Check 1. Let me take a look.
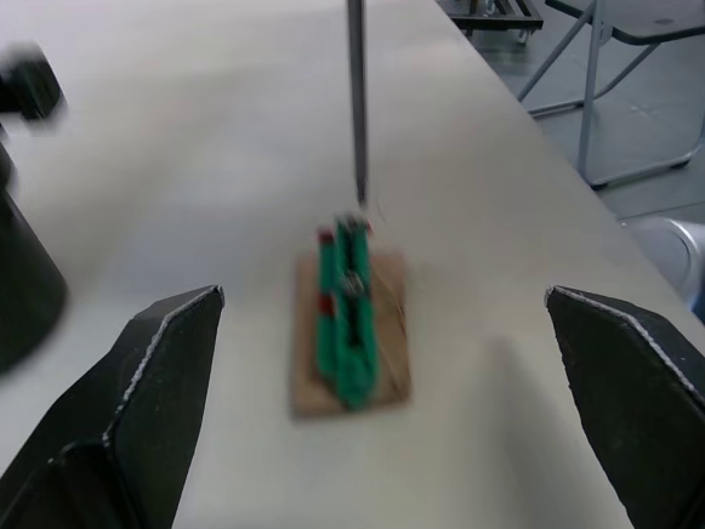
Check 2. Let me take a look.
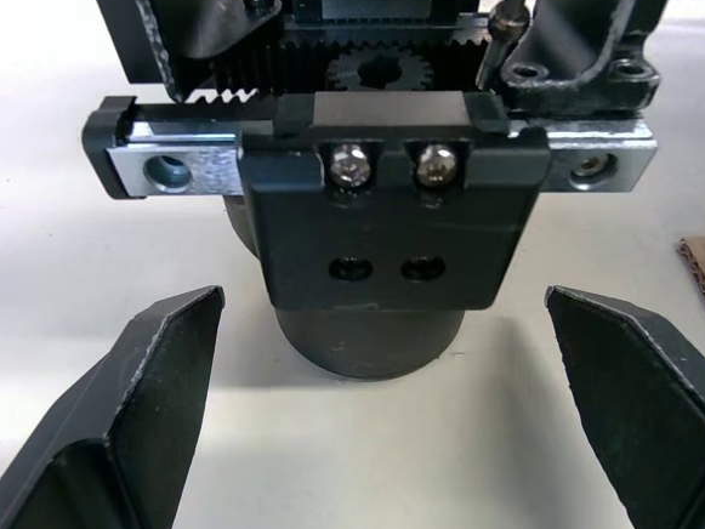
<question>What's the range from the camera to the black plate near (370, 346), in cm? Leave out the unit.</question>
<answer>9.0</answer>
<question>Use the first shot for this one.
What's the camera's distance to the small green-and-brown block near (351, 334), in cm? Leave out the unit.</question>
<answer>10.5</answer>
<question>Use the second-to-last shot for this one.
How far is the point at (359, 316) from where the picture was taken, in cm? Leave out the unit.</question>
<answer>10.7</answer>
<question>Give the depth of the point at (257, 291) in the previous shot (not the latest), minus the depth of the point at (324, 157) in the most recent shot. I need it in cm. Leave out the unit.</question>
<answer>7.8</answer>
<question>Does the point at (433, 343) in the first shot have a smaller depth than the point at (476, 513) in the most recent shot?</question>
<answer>No.</answer>
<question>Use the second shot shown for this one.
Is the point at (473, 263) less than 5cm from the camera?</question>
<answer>No.</answer>
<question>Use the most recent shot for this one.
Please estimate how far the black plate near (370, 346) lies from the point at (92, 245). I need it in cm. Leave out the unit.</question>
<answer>8.2</answer>
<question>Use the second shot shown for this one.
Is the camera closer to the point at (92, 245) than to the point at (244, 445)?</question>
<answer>No.</answer>
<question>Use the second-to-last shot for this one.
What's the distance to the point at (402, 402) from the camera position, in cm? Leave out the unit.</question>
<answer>10.7</answer>
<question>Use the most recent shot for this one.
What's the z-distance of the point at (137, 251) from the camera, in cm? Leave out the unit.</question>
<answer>12.4</answer>
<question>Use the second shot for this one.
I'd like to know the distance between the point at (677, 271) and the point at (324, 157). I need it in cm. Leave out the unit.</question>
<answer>11.3</answer>
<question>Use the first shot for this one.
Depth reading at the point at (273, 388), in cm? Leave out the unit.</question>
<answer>11.0</answer>
